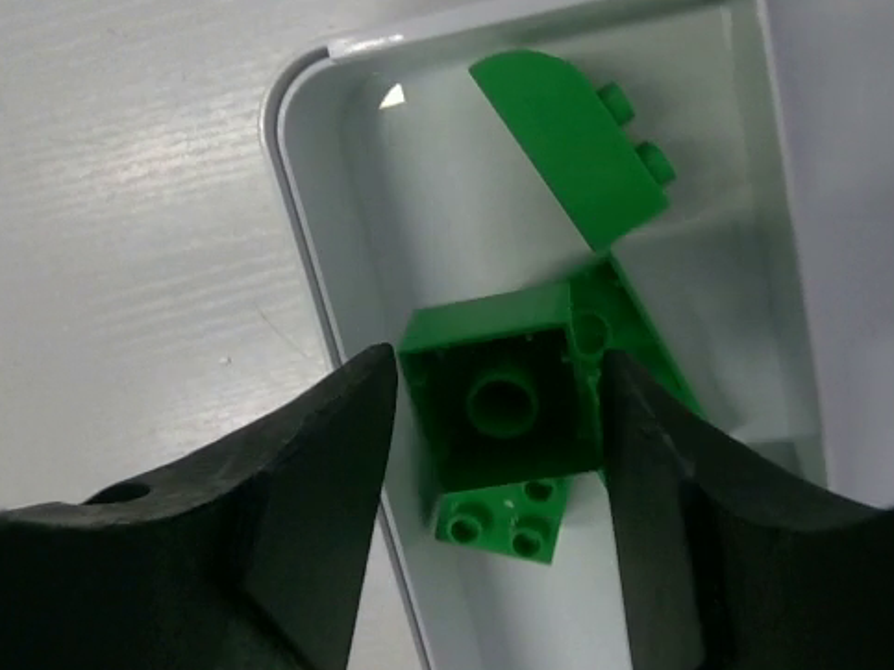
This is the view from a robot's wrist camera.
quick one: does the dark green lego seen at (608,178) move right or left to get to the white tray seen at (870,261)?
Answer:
Right.
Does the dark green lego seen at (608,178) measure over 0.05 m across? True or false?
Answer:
False.
